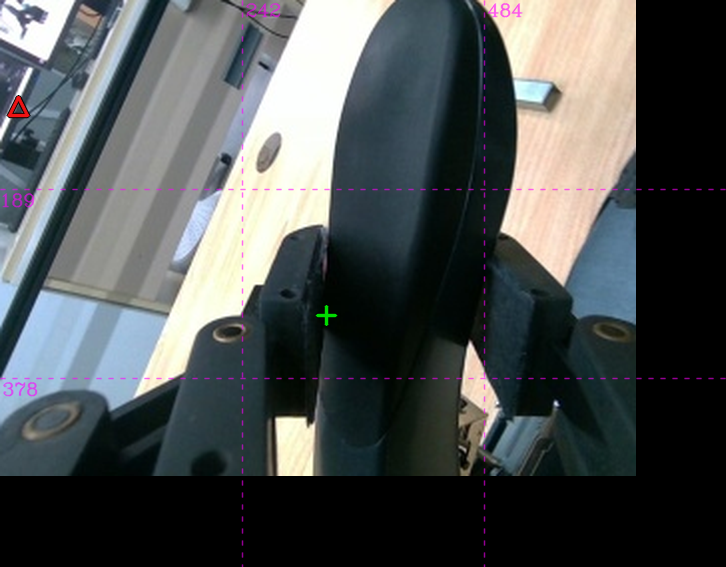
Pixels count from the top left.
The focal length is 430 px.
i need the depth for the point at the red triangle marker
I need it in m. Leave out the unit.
1.55

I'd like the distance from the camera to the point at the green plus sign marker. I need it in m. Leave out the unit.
0.08

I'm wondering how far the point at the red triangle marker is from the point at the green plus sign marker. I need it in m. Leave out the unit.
1.85

